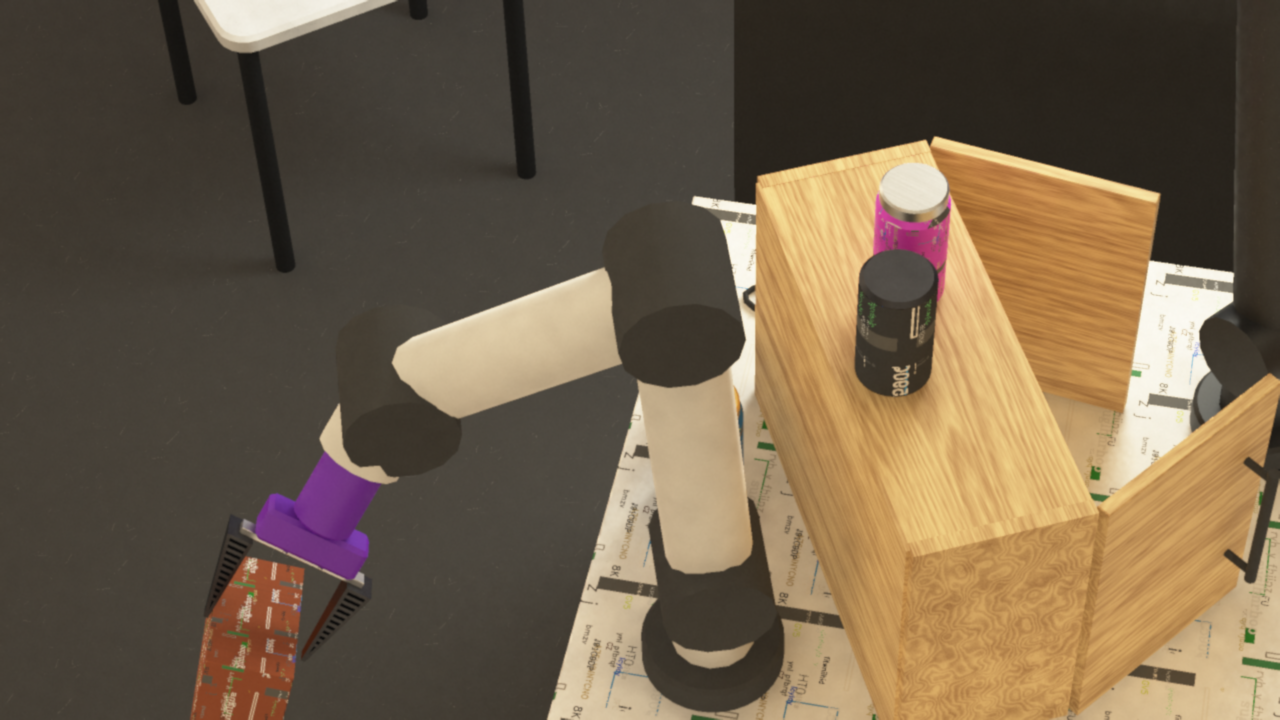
Which is closer: point (711, 601), point (71, 114)?
Should be point (711, 601).
What's the distance to the box @ (250, 645) from the camera position?
Approximately 251 cm.
What's the length of the vector from point (71, 114) to the box @ (250, 645)?
201 cm or so.
Estimate depth: the can @ (895, 322).
Depth: 241 cm.
